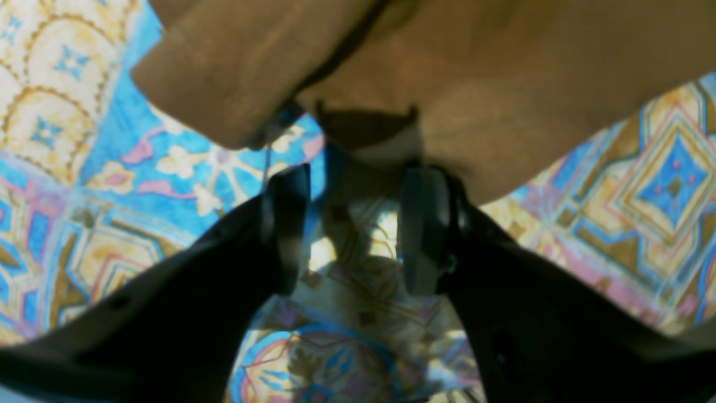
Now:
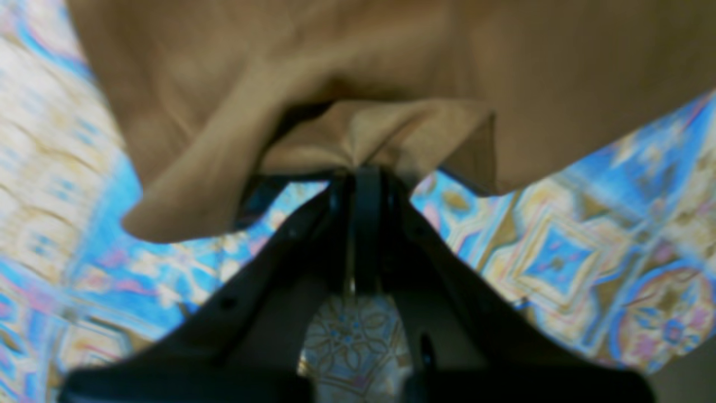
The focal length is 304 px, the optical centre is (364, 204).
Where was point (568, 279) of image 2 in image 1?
[682, 204]
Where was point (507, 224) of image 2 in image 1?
[628, 133]
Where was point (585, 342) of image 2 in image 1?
[679, 278]
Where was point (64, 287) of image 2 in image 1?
[72, 183]
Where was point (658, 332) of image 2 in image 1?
out of view
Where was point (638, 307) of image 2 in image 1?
out of view
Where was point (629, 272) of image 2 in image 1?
out of view
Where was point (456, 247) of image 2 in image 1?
[560, 158]
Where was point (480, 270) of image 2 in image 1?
[582, 188]
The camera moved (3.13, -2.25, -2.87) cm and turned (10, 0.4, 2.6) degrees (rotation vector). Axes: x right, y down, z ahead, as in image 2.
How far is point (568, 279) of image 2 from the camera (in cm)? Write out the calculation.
Same point in image 1: (682, 204)
Lens distortion: small
With the camera's turn undone = (682, 204) rotated by (-10, -0.4, -2.6) degrees = (682, 243)
Parallax in x = 682 - 568 = 114 px
Pixels from centre = 682 - 364 = 318 px
Depth = (focal length * move right - pixels from centre * move ahead) / parallax = (304 * 3.13 - 318 * (-2.87)) / 114 = (951.52 - (-912.66)) / 114 = 1864.18 / 114 = 16.4 cm
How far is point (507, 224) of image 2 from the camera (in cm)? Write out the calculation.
Same point in image 1: (628, 133)
Lens distortion: small
With the camera's turn undone = (628, 133) rotated by (-10, -0.4, -2.6) degrees = (615, 176)
Parallax in x = 615 - 507 = 108 px
Pixels from centre = 615 - 364 = 251 px
Depth = (focal length * move right - pixels from centre * move ahead) / parallax = (304 * 3.13 - 251 * (-2.87)) / 108 = (951.52 - (-720.37)) / 108 = 1671.89 / 108 = 15.5 cm
